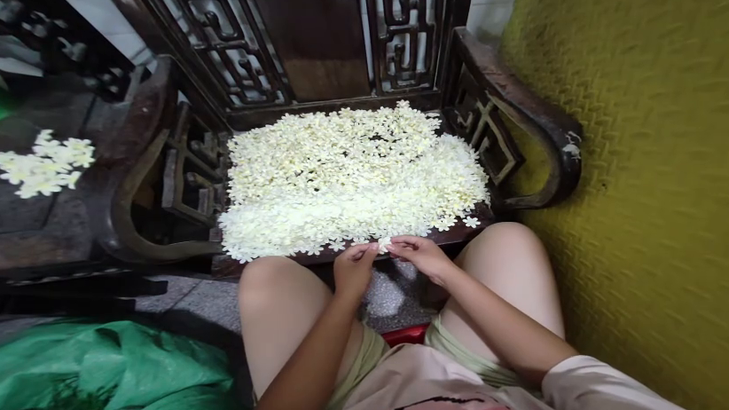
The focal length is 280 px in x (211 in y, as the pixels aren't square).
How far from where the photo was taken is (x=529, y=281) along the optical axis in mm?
375

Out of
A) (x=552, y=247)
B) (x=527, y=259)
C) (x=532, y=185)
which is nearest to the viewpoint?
(x=527, y=259)

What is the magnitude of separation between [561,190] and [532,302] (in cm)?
21.4

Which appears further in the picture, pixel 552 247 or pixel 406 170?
pixel 406 170

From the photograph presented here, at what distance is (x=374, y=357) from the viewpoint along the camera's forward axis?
1.237ft

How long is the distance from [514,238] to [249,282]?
16.09 inches

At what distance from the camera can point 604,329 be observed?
1.115 feet

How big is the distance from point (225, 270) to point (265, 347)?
0.828 ft

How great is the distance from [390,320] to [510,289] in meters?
0.503

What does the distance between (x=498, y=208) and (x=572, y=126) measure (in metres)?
0.261

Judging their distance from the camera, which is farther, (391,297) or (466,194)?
(391,297)

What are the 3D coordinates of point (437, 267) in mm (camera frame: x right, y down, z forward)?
(104, 117, 382)

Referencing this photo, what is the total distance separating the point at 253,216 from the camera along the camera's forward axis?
54.2cm

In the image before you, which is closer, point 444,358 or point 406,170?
point 444,358

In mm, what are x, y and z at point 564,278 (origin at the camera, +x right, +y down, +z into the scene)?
(339, 165, 431)

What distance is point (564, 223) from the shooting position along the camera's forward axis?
1.362ft

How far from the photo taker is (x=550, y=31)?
1.457 feet

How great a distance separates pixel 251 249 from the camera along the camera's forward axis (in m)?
0.564

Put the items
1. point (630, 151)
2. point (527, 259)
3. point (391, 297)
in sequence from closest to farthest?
point (630, 151)
point (527, 259)
point (391, 297)

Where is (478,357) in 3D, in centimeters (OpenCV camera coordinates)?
(15.3, 27.1, 34.2)

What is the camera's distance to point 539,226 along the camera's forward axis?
0.492m

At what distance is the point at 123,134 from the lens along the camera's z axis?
47.5cm

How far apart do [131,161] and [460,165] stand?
20.96 inches
